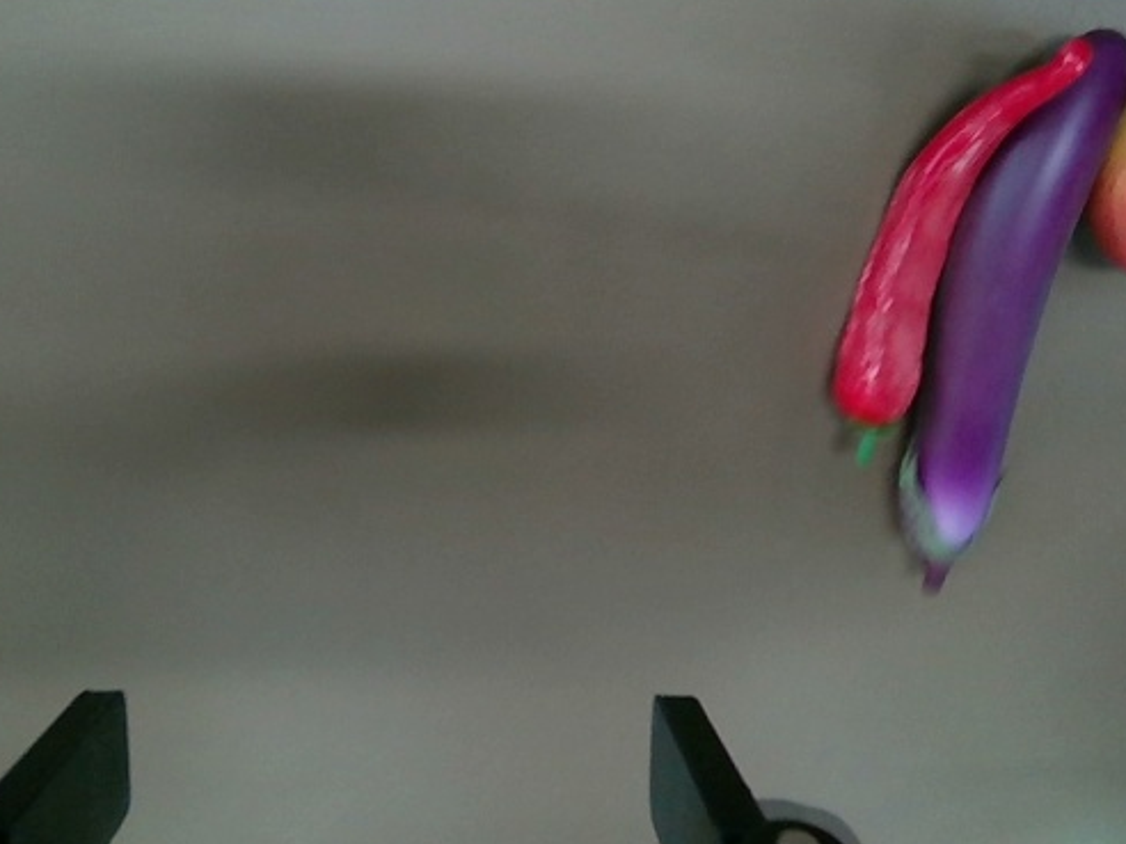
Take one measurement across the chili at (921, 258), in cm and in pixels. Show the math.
Physical size ≈ 14.2 cm
Endpoints: (840, 410), (1020, 76)
Size in the image = √((1020 - 840)² + (410 - 76)²) = 379 px
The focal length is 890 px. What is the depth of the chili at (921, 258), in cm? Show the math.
Depth = focal length · physical size / size in the image = 890 · 14.2 / 379 = 33.3 cm
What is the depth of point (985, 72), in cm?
33.9
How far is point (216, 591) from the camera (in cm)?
39.0
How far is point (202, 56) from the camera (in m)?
0.299
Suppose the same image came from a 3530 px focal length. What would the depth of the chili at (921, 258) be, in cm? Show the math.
Depth = focal length · physical size / size in the image = 3530 · 14.2 / 379 = 132.3 cm
